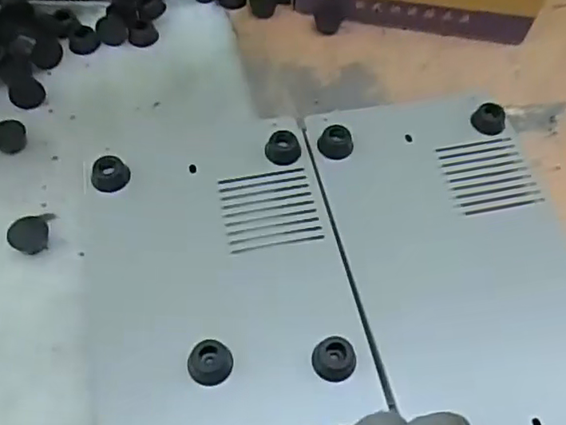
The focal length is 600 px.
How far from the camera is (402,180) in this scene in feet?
1.353

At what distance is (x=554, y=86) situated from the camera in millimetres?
488

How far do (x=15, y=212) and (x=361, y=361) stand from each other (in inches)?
9.84

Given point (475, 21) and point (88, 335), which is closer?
point (88, 335)

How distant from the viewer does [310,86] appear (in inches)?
18.73

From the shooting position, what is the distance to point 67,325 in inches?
14.35

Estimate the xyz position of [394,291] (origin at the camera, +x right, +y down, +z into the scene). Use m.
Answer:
(0.070, 0.049, 0.371)

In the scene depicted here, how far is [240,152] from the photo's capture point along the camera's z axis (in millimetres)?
424

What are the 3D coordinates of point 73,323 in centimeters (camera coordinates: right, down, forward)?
(-12.8, 6.7, 36.5)

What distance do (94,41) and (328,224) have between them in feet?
0.830

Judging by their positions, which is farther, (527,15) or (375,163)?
(527,15)

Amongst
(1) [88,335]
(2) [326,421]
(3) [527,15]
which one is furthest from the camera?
(3) [527,15]

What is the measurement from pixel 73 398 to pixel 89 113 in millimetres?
214

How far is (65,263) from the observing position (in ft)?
1.268

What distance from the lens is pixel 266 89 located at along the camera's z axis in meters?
0.471

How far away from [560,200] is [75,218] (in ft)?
1.119

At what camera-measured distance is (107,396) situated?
335mm

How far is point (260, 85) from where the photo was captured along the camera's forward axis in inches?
18.62

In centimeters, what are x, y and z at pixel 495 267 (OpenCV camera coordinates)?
(13.4, 3.5, 37.6)

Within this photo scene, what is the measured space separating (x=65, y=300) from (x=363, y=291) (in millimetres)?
185

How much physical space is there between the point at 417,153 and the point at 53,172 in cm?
25.9

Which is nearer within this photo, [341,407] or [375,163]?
[341,407]

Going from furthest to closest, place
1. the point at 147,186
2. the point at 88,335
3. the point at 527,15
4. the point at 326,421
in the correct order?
the point at 527,15
the point at 147,186
the point at 88,335
the point at 326,421
